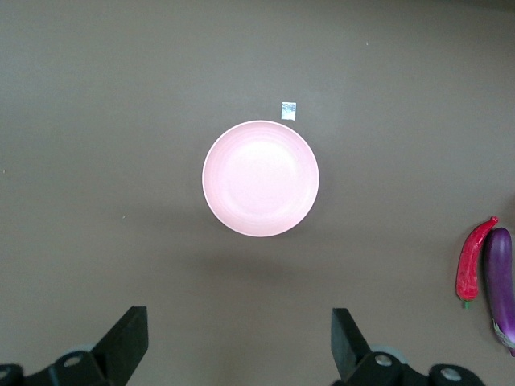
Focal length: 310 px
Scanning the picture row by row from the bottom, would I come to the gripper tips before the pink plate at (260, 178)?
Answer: Yes.
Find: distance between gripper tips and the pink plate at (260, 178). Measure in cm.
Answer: 39.5 centimeters.
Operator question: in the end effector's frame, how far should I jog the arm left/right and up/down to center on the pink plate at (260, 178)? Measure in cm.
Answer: 1.0 centimeters right / 6.0 centimeters up.
